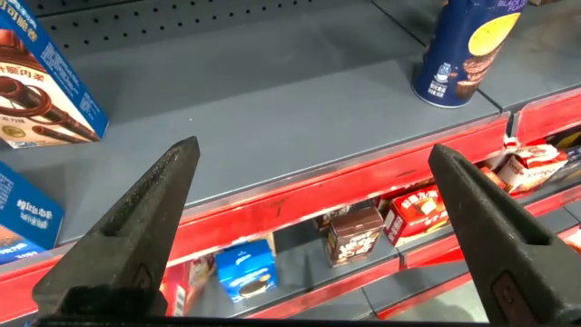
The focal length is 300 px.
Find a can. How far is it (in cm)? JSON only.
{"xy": [477, 22], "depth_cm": 26.9}
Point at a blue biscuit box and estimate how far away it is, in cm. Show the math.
Pixel: (245, 262)
Edge pixels: (219, 280), (274, 260)
Size in the image = sqrt((274 - 219)**2 + (280 - 260)**2) = 59 px
Physical size ~ 9.7 cm
Distance from the camera = focal length * physical size / size in the image = 300 * 9.7 / 59 = 49.3 cm
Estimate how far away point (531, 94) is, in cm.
35.2
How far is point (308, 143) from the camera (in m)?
0.31
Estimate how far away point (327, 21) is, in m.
0.44
